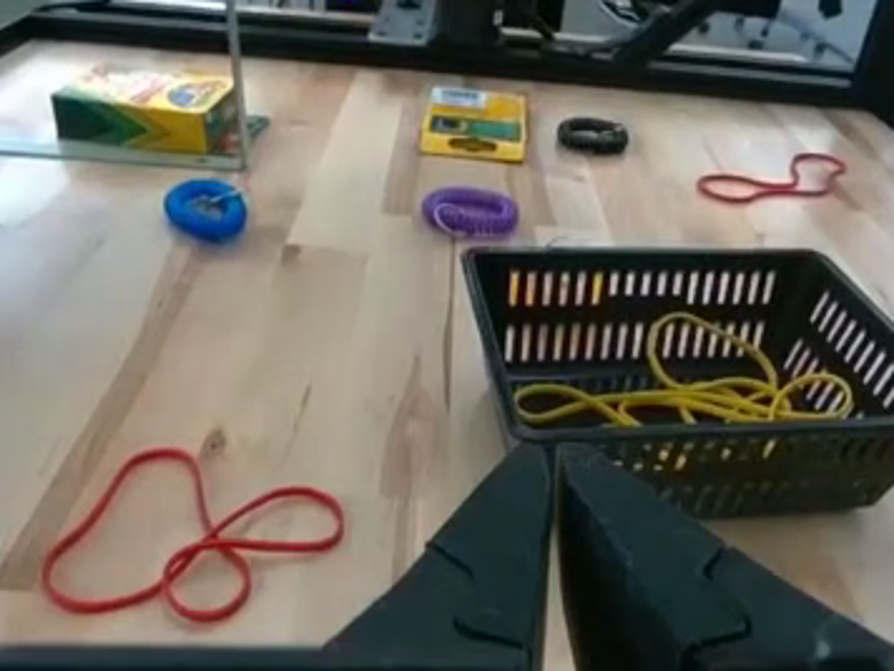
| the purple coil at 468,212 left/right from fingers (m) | 0.018 to the left |
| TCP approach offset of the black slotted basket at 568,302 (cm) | 22.3 |
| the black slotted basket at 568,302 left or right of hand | right |
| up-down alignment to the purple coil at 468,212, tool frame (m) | 0.039 down |
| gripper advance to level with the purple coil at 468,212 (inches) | 14.3 |
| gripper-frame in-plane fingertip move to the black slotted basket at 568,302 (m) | 0.026 to the right; 0.048 down |
